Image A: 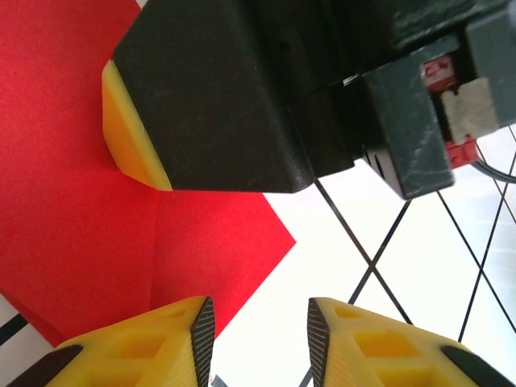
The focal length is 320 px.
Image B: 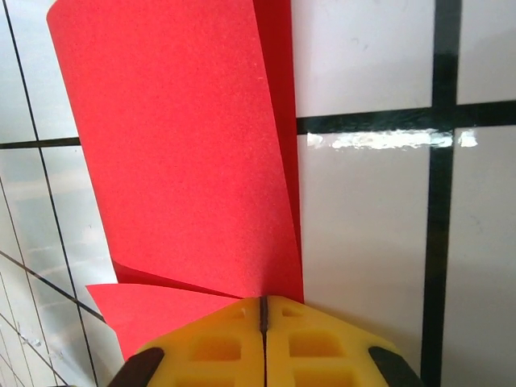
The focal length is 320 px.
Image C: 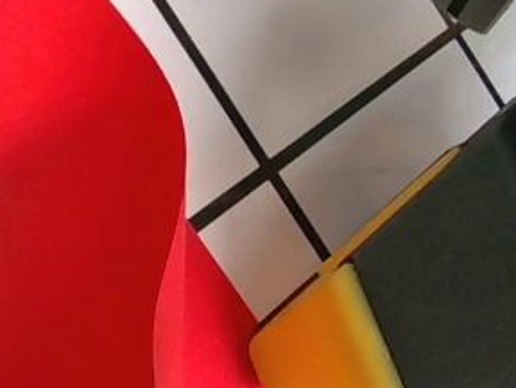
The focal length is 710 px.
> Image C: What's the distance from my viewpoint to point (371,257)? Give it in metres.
0.132
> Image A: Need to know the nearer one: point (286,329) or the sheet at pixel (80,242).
sheet at pixel (80,242)
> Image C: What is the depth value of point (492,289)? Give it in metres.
0.128
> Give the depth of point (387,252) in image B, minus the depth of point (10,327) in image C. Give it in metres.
-0.065
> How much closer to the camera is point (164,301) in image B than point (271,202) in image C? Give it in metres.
0.055
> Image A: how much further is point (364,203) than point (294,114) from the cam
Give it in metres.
0.110
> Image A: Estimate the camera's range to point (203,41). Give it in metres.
0.070
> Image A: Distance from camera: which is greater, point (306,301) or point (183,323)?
point (306,301)
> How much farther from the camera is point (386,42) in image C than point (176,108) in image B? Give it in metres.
0.133
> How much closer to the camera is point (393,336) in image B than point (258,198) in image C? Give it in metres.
0.108
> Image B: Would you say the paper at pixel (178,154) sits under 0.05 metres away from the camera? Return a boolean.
False
